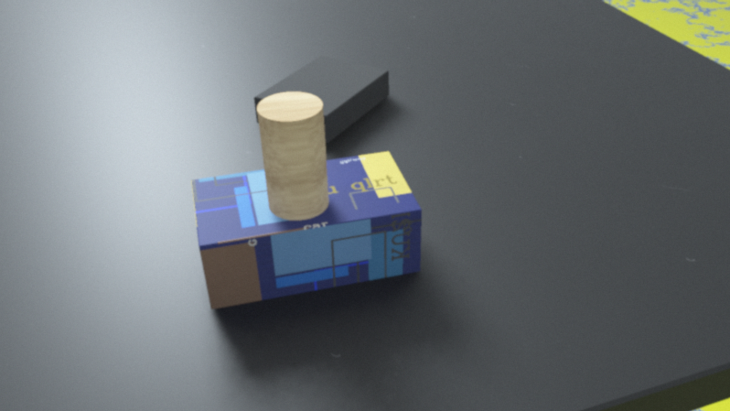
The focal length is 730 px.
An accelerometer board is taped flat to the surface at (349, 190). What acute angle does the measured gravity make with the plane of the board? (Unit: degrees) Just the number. 90
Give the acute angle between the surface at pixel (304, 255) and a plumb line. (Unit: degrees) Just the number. 0
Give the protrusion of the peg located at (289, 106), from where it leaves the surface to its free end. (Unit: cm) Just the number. 6
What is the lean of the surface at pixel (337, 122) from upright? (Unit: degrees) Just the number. 0
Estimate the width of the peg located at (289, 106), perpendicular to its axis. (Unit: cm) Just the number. 3
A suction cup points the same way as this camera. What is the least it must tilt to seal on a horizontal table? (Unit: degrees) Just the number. 56
